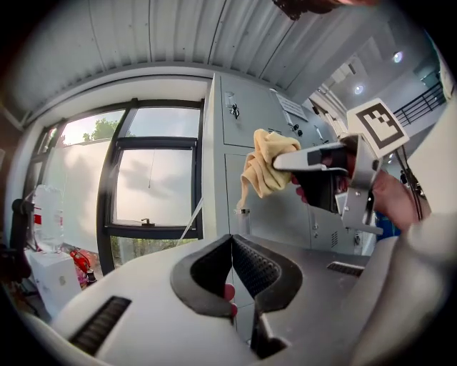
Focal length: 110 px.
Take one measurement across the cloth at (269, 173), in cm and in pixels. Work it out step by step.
Actual size ~ 8.7 cm
Endpoints: (244, 166), (291, 180)
Size in pixels = sqrt((291 - 244)**2 + (180 - 166)**2) = 49 px
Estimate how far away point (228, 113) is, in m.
0.328
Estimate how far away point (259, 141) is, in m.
0.168
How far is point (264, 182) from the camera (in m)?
0.176
